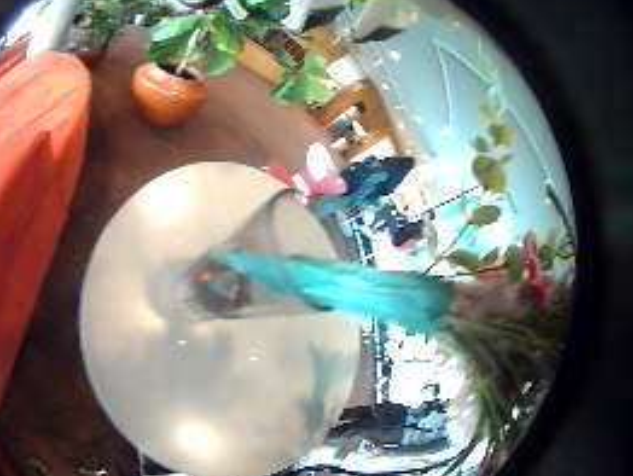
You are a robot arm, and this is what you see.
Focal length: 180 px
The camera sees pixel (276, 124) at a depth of 121.7 inches.
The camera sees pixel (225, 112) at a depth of 76.0 inches.
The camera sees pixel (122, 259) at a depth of 6.8 inches.
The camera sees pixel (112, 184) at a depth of 23.1 inches.
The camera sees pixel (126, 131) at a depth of 28.9 inches.
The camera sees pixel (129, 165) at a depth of 27.9 inches.
